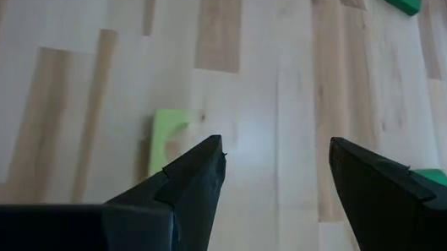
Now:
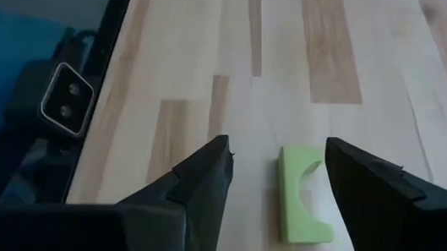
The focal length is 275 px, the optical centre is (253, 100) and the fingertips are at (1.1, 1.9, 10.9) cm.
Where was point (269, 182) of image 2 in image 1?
[143, 134]
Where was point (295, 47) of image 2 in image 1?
[188, 11]
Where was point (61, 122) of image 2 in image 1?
out of view
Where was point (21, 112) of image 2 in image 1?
out of view
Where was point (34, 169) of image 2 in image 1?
out of view
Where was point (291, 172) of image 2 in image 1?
[158, 131]
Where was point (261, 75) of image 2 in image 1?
[150, 35]
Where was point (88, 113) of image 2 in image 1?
out of view
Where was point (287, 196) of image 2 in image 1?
[153, 146]
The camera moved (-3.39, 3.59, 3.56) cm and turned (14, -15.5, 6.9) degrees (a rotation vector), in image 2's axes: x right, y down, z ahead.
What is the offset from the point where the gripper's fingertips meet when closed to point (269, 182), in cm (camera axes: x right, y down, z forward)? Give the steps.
In image 1: (143, 134)
Lens distortion: small
With the camera's turn undone = (143, 134) rotated by (-14, 15.5, -6.9) degrees = (227, 210)
Shift in x = 227 - 269 = -42 px
Pixels from centre = 227 - 253 = -26 px
Depth = (focal length * move right - pixels from centre * move ahead) / shift = (275 * (-3.39) - (-26) * 3.56) / (-42) = (-932.25 - (-92.56)) / (-42) = -839.69 / (-42) = 20.0 cm
Right of the camera = (x - centre x) * depth / focal length = (269 - 253) * 20.0 / 275 = 1.2 cm
Down from the camera = (y - centre y) * depth / focal length = (182 - 100) * 20.0 / 275 = 6.0 cm
From the fingertips = (right, down, depth) - fingertips = (1.2, 6.0, 20.0) - (1.1, 1.9, 10.9) = (0.1, 4.1, 9.1) cm
Would closing now pinch that exact spot? no
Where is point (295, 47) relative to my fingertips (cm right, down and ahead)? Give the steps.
In image 1: (188, 11)
Lens distortion: small
With the camera's turn undone = (188, 11) rotated by (-14, 15.5, -6.9) degrees = (259, 86)
Shift in y = 86 - 47 = 39 px
Pixels from centre = 86 - 100 = -14 px
Depth = (focal length * move down - pixels from centre * move ahead) / shift = (275 * 3.59 - (-14) * 3.56) / 39 = (987.25 - (-49.84)) / 39 = 1037.09 / 39 = 26.6 cm
Right of the camera = (x - centre x) * depth / focal length = (295 - 253) * 26.6 / 275 = 4.1 cm
Down from the camera = (y - centre y) * depth / focal length = (47 - 100) * 26.6 / 275 = -5.1 cm
From the fingertips = (right, down, depth) - fingertips = (4.1, -5.1, 26.6) - (1.1, 1.9, 10.9) = (3.0, -7.0, 15.7) cm
Would closing now pinch that exact spot? no
